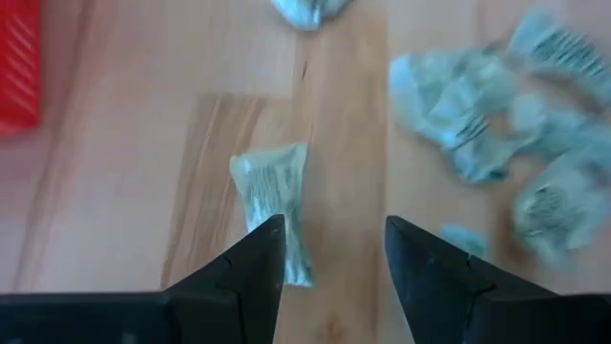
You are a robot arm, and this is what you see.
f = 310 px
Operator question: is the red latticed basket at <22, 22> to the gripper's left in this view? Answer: Yes.
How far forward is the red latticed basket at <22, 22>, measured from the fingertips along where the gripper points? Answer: Along the tool axis, the red latticed basket at <22, 22> sits beyond the tool tip by 1.7 inches.
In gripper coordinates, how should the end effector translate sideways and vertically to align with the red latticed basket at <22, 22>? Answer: To line the gripper up with the red latticed basket at <22, 22> in its own frame, it should move 5.0 inches left and 2.8 inches up.
